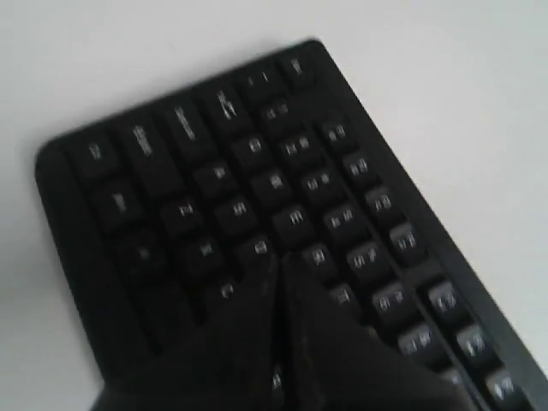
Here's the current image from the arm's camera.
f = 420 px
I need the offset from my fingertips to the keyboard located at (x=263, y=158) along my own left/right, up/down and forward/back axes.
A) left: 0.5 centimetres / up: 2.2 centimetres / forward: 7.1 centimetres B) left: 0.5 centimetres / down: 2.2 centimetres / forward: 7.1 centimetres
A
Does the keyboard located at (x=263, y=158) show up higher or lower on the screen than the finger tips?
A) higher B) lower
A
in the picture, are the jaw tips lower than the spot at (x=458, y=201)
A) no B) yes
B
